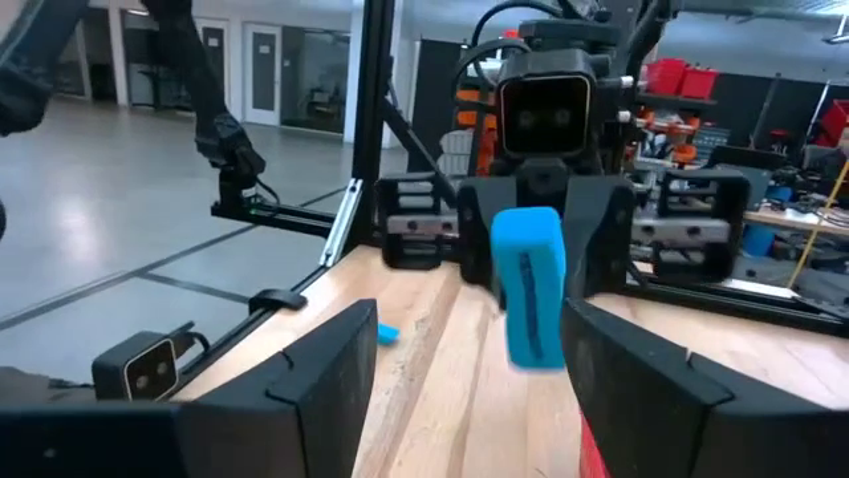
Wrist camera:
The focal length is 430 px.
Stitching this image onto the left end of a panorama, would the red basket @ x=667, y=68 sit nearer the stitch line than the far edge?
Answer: Yes
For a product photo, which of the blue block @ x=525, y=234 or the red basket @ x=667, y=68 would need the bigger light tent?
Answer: The red basket
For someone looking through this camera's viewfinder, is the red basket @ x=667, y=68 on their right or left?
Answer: Right
